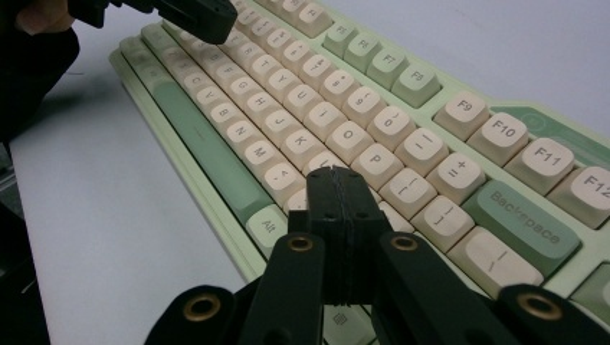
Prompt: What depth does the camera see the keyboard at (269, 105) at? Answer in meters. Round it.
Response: 0.17

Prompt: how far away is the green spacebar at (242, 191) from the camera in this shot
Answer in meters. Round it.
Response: 0.15

